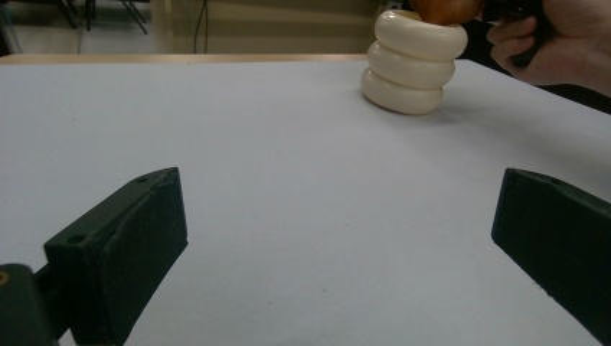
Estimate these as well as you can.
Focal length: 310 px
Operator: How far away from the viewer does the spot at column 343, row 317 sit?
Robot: 15.3 centimeters
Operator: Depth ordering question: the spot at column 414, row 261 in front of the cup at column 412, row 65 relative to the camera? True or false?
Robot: true
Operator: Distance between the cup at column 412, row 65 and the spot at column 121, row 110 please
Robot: 29.6 centimeters
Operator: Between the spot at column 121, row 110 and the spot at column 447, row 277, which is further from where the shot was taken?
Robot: the spot at column 121, row 110
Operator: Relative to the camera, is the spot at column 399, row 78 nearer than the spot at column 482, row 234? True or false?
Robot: false
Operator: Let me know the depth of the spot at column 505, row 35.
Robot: 32.8 centimeters
